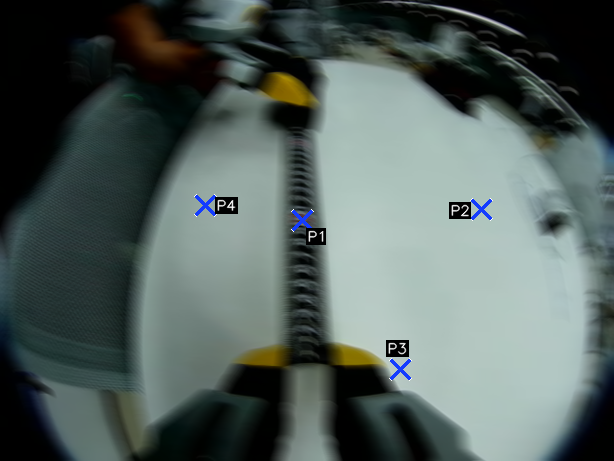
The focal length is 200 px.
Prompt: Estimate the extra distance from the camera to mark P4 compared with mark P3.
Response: 55 mm

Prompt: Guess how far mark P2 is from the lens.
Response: 174 mm

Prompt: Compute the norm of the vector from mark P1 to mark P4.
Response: 96 mm

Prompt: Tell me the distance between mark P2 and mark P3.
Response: 199 mm

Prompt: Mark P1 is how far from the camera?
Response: 153 mm

